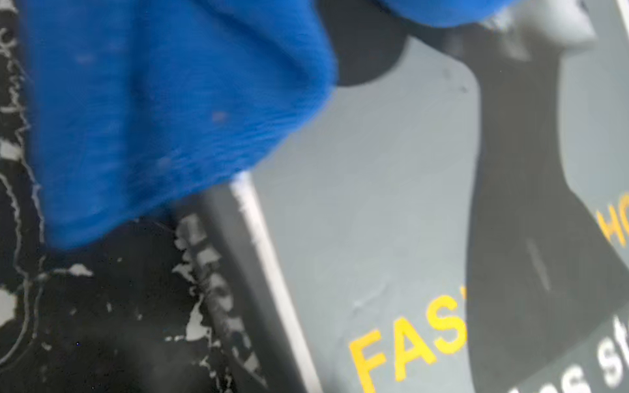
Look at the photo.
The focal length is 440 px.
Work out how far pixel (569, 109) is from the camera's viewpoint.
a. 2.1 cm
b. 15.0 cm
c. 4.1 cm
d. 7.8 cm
b
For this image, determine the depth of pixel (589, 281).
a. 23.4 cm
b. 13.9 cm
b
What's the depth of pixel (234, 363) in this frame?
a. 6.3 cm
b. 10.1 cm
b
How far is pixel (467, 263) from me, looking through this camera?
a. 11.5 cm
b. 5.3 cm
a
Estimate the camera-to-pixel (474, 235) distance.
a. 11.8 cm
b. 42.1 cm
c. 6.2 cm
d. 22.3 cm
a
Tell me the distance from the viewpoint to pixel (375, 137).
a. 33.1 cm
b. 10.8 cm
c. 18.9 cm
b
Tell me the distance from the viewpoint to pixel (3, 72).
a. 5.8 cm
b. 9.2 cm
b
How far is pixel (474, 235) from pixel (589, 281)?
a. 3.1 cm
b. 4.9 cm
b
